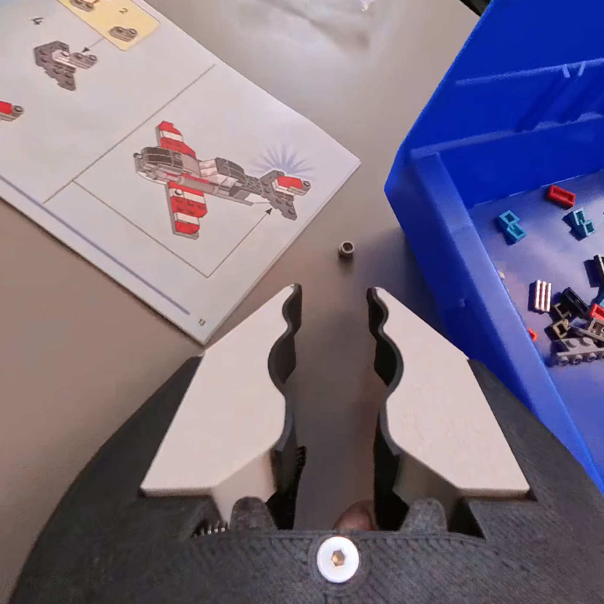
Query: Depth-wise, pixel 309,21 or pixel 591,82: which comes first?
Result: Looks like pixel 591,82.
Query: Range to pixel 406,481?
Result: About 6.7 cm.
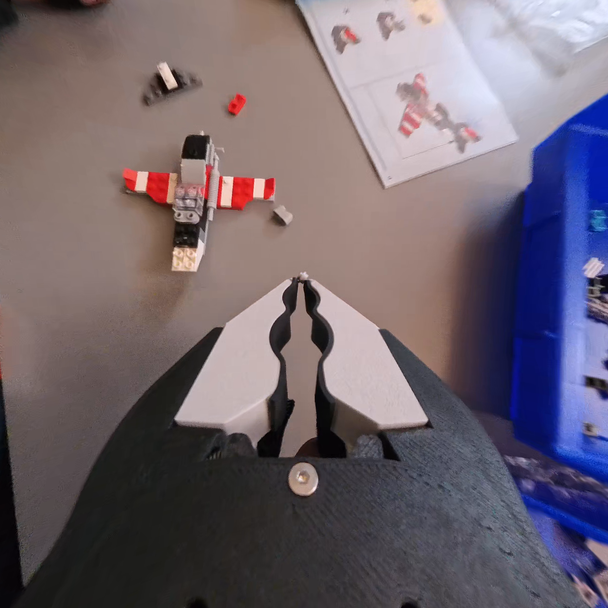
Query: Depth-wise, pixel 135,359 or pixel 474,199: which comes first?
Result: Looks like pixel 135,359.
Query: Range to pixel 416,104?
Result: About 22.0 cm.
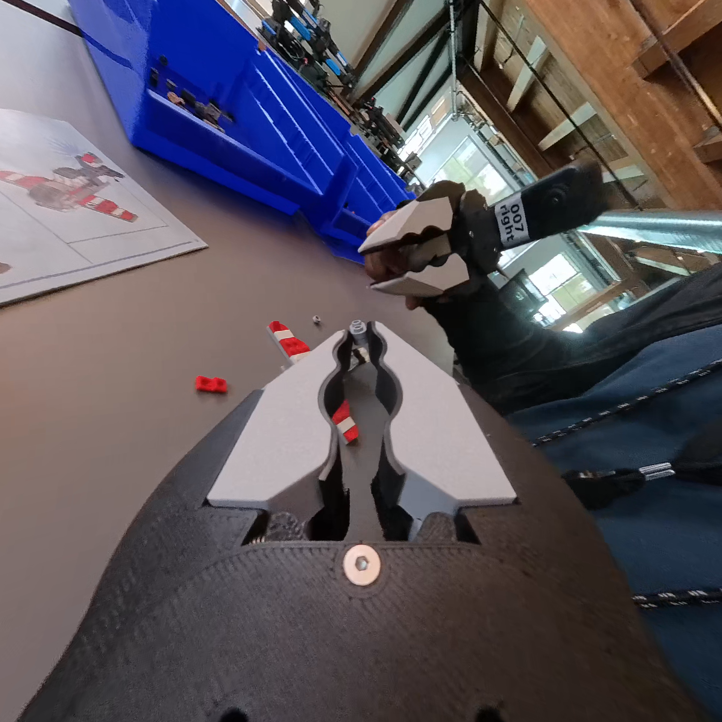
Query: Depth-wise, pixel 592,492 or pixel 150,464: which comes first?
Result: Looks like pixel 150,464.
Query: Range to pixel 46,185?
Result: About 18.4 cm.
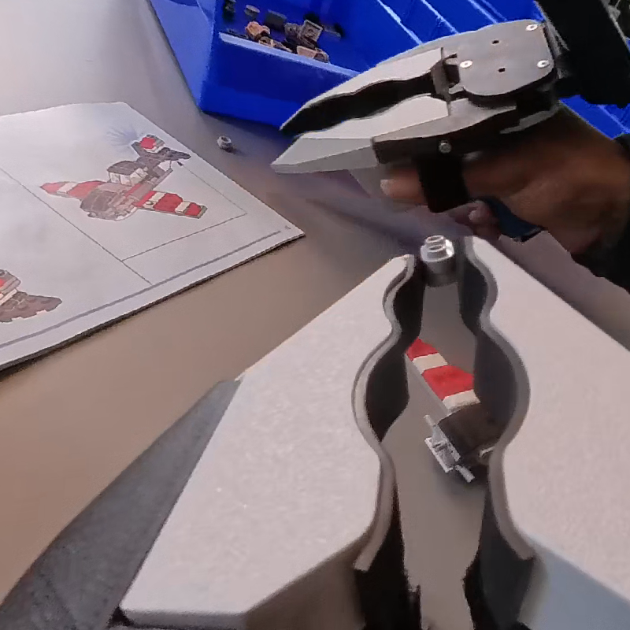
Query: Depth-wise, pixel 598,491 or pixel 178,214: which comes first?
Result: Looks like pixel 598,491.
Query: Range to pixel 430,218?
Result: About 40.4 cm.
